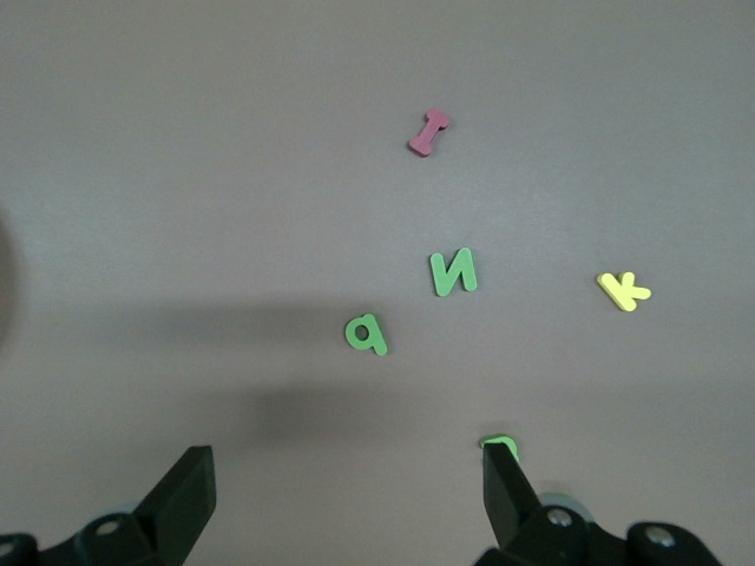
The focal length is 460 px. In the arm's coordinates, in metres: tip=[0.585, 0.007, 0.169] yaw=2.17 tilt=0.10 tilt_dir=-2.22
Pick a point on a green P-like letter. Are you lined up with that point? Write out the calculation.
Green P-like letter: at (373, 341)
Where the gripper would land: (370, 360)
Gap right in the picture ≈ 0.002 m
Gap up in the picture ≈ 0.016 m
Picture right, in the arm's axes = (cos(yaw), sin(yaw)) = (cos(2.17), sin(2.17)) = (-0.564, 0.826)
Picture up, in the arm's axes = (-sin(yaw), cos(yaw)) = (-0.826, -0.564)
Move = gap right · picture right + gap up · picture up = 0.002 · (-0.564, 0.826) + 0.016 · (-0.826, -0.564) = (-0.014, -0.007) m
Goal = tip + move = (0.585, 0.007) + (-0.014, -0.007) = (0.571, 0.000) m
Distance to move = √((-0.014)² + (-0.007)²) = 0.016 m
Lined up (within 0.02 m)? 0.016 < 0.02, so yes
